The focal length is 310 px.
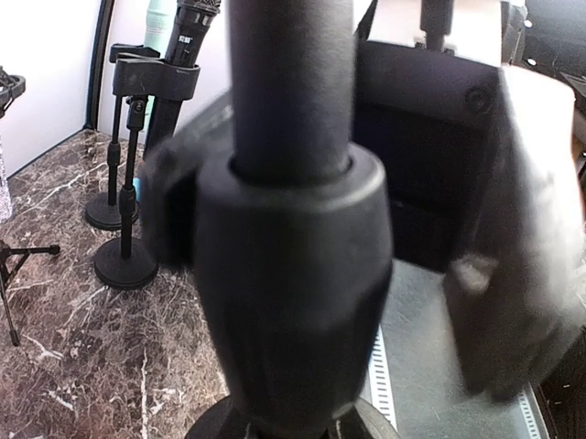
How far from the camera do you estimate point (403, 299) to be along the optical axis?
2.017 ft

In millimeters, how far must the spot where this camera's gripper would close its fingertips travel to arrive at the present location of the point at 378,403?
401

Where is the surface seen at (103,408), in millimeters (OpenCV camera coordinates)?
(-212, 219, 280)

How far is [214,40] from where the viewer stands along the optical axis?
28.19 inches

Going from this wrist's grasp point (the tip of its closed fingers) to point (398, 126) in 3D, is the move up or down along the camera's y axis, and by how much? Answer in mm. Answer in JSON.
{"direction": "up", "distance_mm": 83}

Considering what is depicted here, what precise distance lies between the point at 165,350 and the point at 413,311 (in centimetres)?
47.8

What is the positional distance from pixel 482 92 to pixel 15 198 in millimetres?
723

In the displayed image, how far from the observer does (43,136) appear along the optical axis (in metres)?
0.624

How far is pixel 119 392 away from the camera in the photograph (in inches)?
11.97

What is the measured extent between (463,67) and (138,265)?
48.9cm

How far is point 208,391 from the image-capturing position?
350mm

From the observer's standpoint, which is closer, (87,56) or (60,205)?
(60,205)

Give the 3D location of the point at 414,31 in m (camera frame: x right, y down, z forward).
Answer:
(0.268, -0.394, 0.535)

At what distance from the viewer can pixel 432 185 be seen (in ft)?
0.299

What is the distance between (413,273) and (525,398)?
410 mm

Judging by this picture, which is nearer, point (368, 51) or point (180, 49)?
point (368, 51)

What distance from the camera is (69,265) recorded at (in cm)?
41.7

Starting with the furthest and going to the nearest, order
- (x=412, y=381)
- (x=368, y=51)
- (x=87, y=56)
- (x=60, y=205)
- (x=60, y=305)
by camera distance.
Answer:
1. (x=87, y=56)
2. (x=60, y=205)
3. (x=412, y=381)
4. (x=60, y=305)
5. (x=368, y=51)

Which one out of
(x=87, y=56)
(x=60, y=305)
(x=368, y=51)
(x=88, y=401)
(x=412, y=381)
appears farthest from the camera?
(x=87, y=56)

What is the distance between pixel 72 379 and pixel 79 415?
1.93 inches

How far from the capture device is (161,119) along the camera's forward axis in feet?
1.097

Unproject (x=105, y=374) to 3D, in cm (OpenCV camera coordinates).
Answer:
(-22.4, 19.1, 31.5)

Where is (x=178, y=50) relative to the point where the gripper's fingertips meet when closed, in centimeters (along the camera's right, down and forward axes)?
(-11.8, -23.6, 19.8)

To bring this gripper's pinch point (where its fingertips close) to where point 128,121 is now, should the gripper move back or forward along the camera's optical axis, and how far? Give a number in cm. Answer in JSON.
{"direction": "forward", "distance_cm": 22.9}

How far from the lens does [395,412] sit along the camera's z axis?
39.1 cm

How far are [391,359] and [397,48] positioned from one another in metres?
0.508
